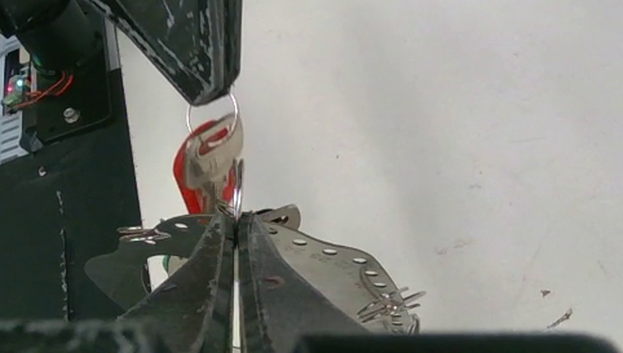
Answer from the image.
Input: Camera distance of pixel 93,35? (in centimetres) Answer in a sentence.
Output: Along the camera's viewing axis, pixel 93,35 is 49.8 cm out.
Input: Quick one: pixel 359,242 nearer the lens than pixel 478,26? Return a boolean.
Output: True
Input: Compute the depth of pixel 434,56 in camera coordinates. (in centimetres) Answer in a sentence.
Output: From the lens, pixel 434,56 is about 44.6 cm away.
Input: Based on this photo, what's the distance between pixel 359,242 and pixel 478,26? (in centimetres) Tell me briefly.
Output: Straight-line distance, pixel 359,242 to pixel 478,26: 20.9 cm.
